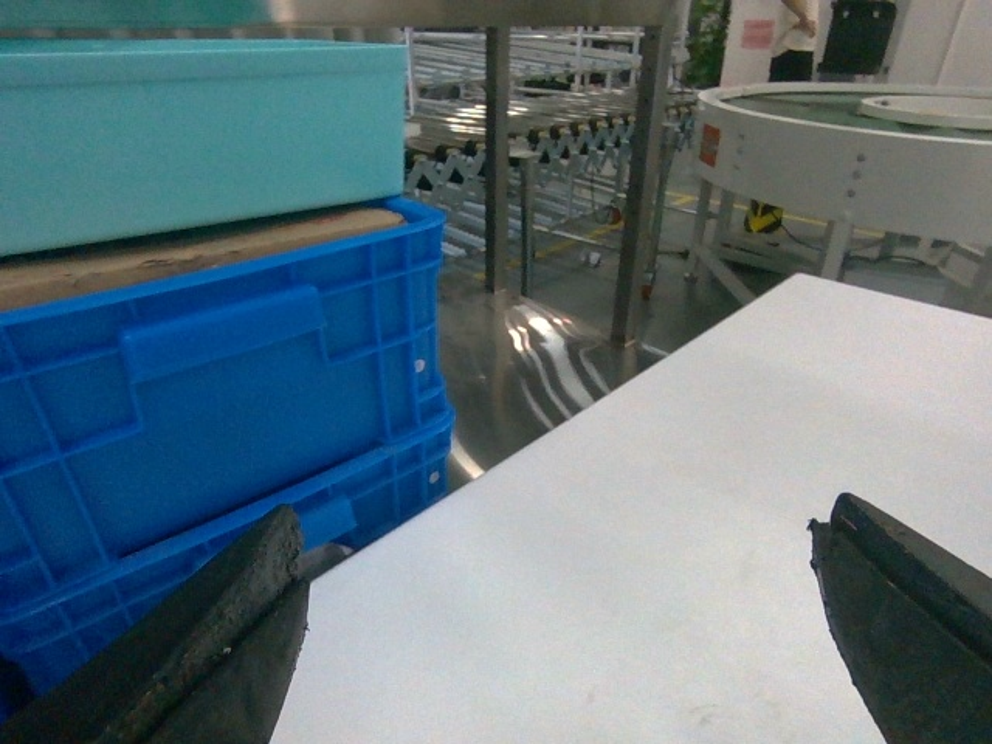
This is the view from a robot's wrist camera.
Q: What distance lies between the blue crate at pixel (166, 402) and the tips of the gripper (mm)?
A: 316 mm.
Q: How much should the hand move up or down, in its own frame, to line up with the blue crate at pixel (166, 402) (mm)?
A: Down by 113 mm.
